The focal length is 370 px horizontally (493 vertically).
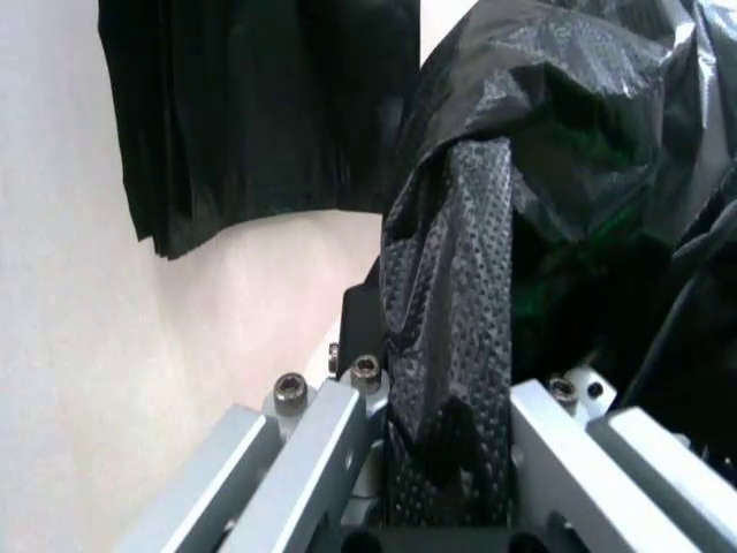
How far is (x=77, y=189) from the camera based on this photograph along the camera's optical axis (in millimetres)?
308

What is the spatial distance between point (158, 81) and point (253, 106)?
0.344ft

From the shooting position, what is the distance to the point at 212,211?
0.319 m

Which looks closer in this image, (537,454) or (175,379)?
(537,454)

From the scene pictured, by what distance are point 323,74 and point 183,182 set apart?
16.5 centimetres

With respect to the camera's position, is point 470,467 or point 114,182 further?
point 114,182

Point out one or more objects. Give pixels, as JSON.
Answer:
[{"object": "bag", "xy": [553, 151]}]

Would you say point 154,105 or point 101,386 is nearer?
point 154,105

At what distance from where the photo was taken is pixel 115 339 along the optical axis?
1.122 feet

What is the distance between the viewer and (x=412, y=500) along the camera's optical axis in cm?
8.6

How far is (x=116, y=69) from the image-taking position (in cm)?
25.3

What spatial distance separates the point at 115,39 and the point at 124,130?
0.145ft

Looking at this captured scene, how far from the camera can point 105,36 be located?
0.817ft

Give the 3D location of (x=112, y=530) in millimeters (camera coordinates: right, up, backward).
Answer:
(-253, -188, -366)

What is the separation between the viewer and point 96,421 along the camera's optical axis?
34.4 cm

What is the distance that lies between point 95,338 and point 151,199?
0.430 feet

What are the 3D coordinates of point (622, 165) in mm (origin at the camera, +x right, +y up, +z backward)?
(73, 24, -105)

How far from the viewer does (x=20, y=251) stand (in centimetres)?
29.5
